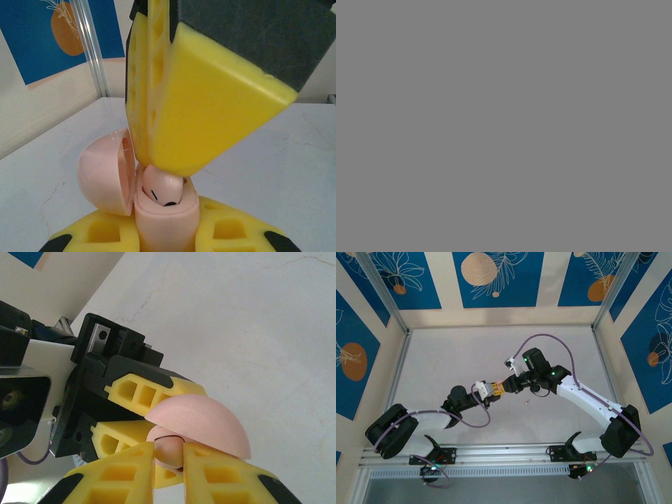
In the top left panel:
Input: Next, the distance between the charging case at column 164, row 229 and point column 43, row 112.
Output: 68.3 cm.
Input: Is point column 311, row 182 more remote from the camera than point column 123, row 205?
Output: Yep.
Input: Is point column 18, row 102 nearer the camera than the pale pink earbud at column 163, row 190, or is it the reverse?
Output: The pale pink earbud at column 163, row 190.
Input: does the charging case at column 164, row 229 exceed 10 cm in distance from the camera
Output: Nope.
